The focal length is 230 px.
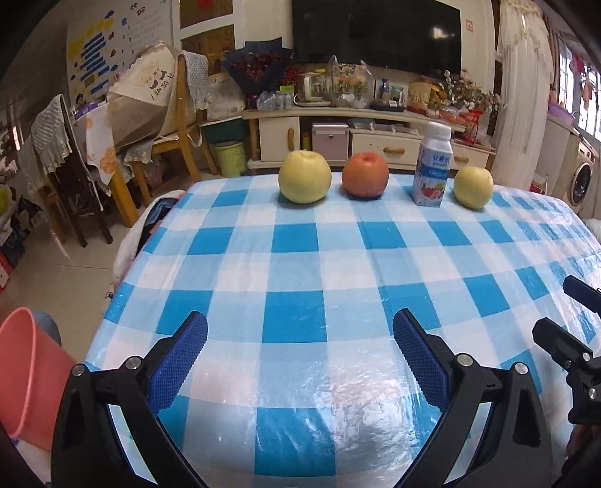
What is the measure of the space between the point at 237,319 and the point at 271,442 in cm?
11.5

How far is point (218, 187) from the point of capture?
410 mm

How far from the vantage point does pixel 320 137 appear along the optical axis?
1222 mm

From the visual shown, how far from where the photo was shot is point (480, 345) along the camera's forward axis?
0.159 metres

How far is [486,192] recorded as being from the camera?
295 millimetres

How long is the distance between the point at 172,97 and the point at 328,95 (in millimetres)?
905

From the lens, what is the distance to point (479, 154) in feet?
3.949

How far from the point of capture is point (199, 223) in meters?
0.322

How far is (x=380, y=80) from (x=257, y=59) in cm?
82.1

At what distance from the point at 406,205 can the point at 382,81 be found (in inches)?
55.60

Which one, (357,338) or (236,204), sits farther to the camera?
(236,204)

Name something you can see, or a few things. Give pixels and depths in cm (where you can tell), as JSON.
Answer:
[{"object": "yellow apple", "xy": [305, 176], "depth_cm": 30.6}, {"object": "red apple", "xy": [365, 175], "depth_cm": 32.3}, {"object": "pink bucket", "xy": [26, 371]}, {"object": "checkered table", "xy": [293, 262], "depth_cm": 25.5}]

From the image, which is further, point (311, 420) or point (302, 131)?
point (302, 131)

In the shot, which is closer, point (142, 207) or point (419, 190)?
point (419, 190)

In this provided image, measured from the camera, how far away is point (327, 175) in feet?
1.057

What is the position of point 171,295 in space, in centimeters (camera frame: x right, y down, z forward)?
(-14.3, 5.1, 22.1)

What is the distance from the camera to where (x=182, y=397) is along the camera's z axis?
0.459ft

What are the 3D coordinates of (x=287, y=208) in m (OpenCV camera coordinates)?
(-0.021, -0.058, 0.339)
